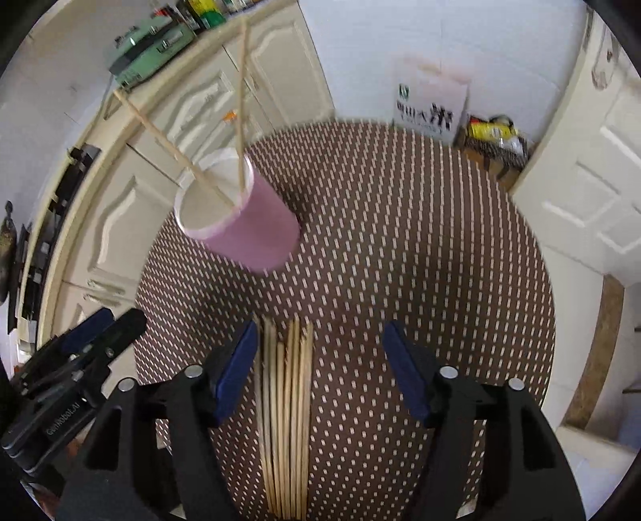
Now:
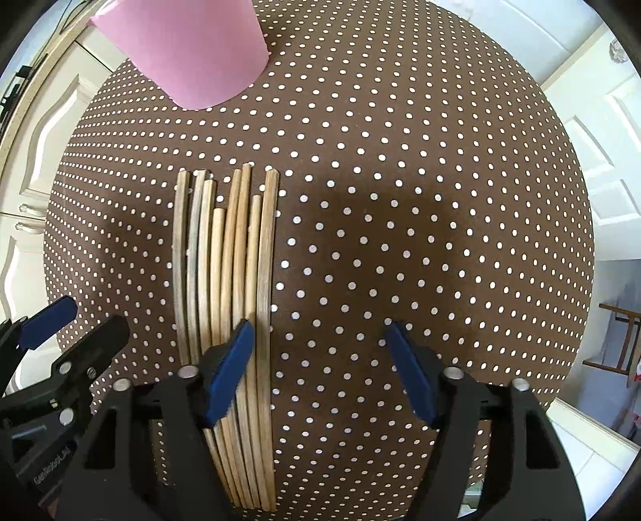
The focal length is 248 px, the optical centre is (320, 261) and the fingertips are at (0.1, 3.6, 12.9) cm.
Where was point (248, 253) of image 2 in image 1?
[300, 370]
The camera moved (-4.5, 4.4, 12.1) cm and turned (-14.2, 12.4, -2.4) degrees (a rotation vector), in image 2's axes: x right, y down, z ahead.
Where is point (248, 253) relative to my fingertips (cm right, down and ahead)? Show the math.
Same point in image 1: (300, 370)
Lens distortion: too large to triangulate
Depth by eye ≈ 11.6 cm
Right of the camera = (x - centre x) · depth / focal length = (248 - 320) · 11.6 / 248 = -3.4 cm
Down from the camera = (y - centre y) · depth / focal length = (253 - 261) · 11.6 / 248 = -0.4 cm
Offset = (right, down, depth) - fingertips = (-3.4, -0.4, 11.6) - (0.1, 3.6, 12.9) = (-3.5, -4.0, -1.3) cm
Between the fingers? no
